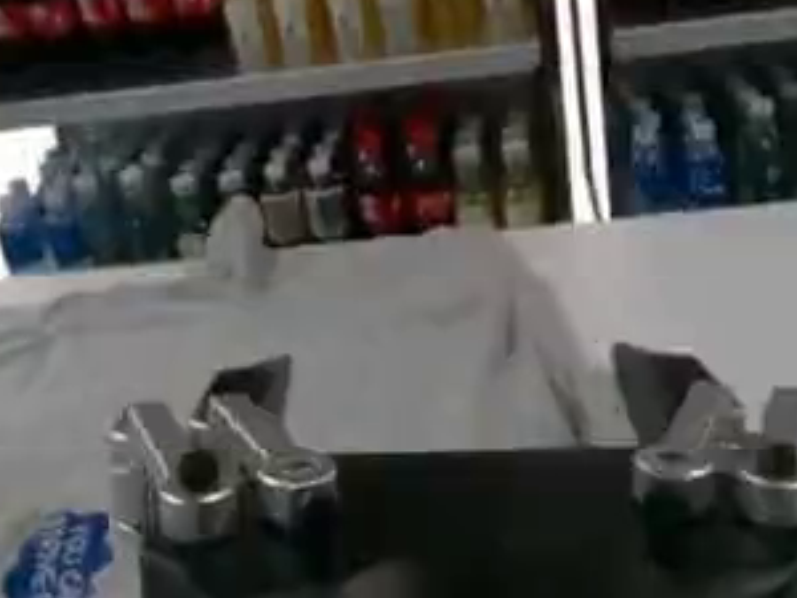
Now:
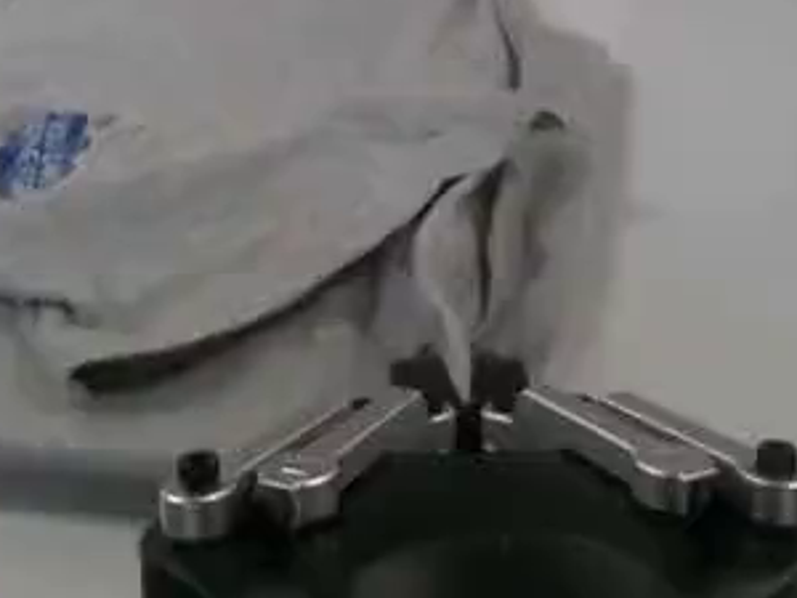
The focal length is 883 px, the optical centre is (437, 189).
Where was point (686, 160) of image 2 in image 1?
out of view
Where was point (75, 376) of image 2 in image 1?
out of view
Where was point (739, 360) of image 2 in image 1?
out of view
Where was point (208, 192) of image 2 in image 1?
out of view
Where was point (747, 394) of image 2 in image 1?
out of view
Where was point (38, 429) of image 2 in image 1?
out of view
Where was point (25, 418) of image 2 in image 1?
out of view
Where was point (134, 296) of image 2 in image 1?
out of view
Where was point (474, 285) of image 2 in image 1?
out of view
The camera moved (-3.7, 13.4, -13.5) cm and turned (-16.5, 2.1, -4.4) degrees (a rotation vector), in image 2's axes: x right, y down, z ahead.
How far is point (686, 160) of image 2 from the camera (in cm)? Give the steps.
Same point in image 1: out of view, so can't triangulate
Depth by eye ≈ 32.3 cm
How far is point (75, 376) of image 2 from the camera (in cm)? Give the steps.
Same point in image 1: out of view, so can't triangulate
Depth by eye ≈ 22.5 cm
